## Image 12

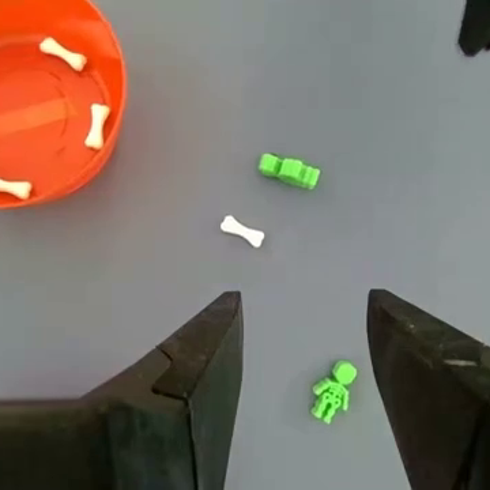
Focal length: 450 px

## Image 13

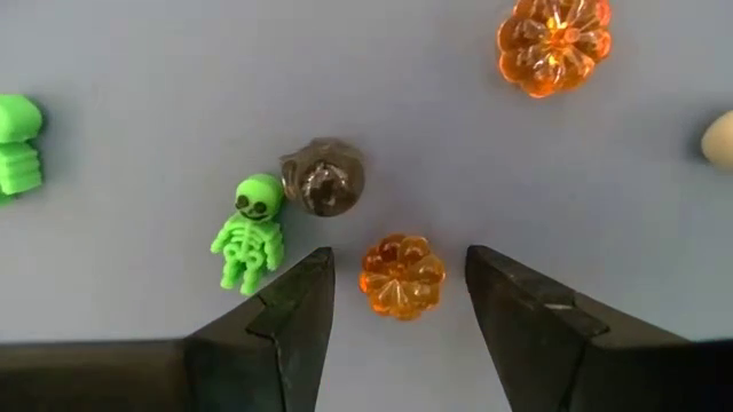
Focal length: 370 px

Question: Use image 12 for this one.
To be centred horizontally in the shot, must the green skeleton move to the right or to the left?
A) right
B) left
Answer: B

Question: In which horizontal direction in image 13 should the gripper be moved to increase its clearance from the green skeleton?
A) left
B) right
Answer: B

